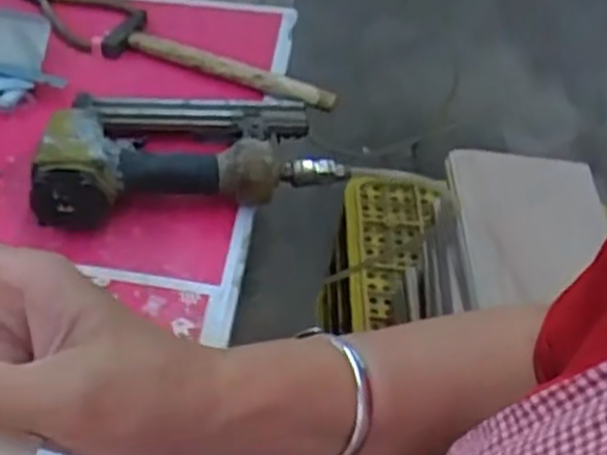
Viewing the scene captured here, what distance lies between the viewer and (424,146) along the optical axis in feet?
5.91

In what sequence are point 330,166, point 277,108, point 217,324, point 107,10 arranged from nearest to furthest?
point 217,324 → point 330,166 → point 277,108 → point 107,10

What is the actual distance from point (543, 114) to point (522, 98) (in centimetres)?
7.2

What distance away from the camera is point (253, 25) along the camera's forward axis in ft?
2.95

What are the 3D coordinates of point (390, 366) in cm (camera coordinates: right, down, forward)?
(3.8, 6.2, 34.2)

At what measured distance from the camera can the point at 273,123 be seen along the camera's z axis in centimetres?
69.5

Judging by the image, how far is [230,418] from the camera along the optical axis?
0.933 feet

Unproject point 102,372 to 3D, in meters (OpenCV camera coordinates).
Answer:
(-0.068, 0.049, 0.249)

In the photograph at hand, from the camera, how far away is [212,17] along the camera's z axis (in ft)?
2.87

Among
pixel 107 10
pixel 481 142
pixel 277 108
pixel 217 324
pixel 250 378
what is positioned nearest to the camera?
pixel 250 378

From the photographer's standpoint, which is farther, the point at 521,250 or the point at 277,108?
the point at 521,250

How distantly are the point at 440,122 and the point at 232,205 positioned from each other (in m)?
1.23

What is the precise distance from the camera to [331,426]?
0.32m

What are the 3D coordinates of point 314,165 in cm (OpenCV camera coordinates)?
(0.8, -5.0, 63.1)

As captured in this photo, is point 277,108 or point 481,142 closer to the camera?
point 277,108

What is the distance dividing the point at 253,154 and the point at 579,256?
0.45 m

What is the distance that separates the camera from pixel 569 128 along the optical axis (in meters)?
1.96

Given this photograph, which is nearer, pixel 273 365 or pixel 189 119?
pixel 273 365

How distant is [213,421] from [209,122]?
1.463 feet

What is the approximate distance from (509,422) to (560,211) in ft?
2.10

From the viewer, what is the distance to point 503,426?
28.4cm

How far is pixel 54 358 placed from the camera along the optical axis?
0.25 meters

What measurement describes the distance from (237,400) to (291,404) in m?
0.03
